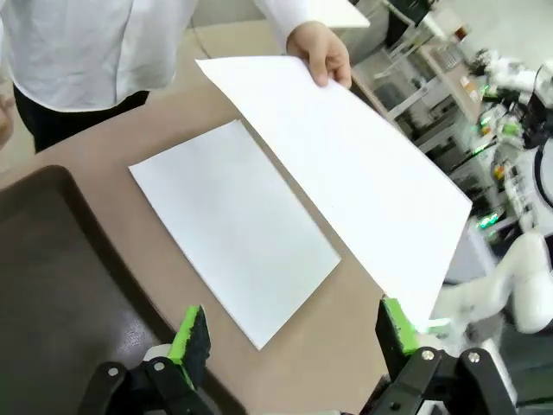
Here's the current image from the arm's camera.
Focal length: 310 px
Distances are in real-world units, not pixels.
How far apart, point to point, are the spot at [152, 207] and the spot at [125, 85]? ~236 millimetres
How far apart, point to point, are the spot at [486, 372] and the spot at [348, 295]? ~451 millimetres
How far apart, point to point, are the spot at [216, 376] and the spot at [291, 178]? ~344 millimetres
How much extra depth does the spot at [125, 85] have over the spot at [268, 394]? ~65 millimetres
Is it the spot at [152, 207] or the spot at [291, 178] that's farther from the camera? the spot at [291, 178]
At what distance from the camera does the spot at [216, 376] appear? ~323 millimetres
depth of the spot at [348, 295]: ~518 millimetres
